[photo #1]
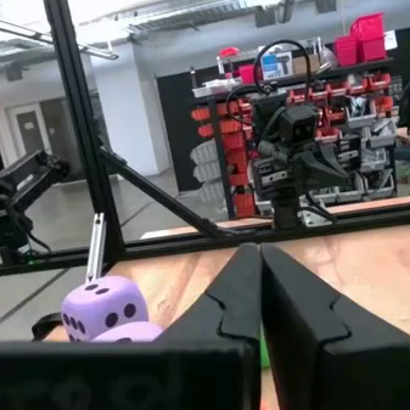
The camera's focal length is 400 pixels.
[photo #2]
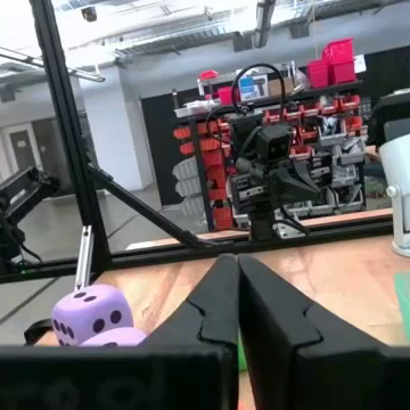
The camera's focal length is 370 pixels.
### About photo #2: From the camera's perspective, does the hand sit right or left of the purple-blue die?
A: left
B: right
B

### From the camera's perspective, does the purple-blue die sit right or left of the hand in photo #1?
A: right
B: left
B

